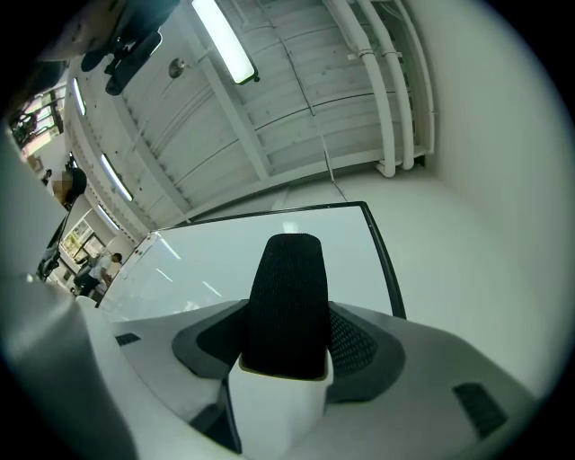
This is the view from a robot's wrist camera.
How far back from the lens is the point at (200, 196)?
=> Approximately 194.0 centimeters.
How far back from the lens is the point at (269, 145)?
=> Approximately 130.9 centimeters.
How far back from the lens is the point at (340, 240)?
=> Approximately 27.8 centimeters.
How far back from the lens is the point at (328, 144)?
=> Approximately 120.7 centimeters.
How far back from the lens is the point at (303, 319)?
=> Approximately 9.0 centimeters.
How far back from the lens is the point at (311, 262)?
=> Approximately 11.2 centimeters.
